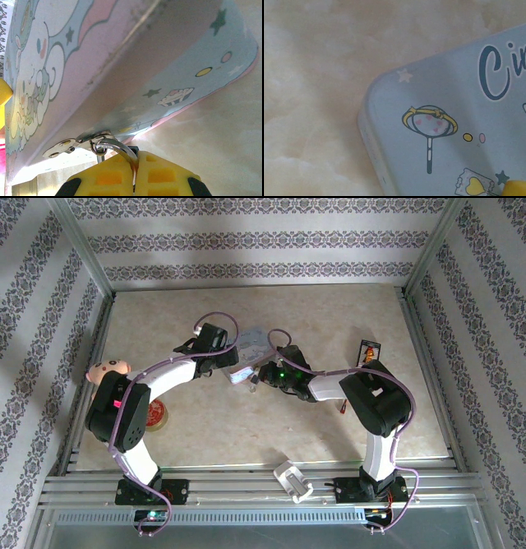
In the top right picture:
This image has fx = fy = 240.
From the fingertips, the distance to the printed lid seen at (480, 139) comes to 45 mm.
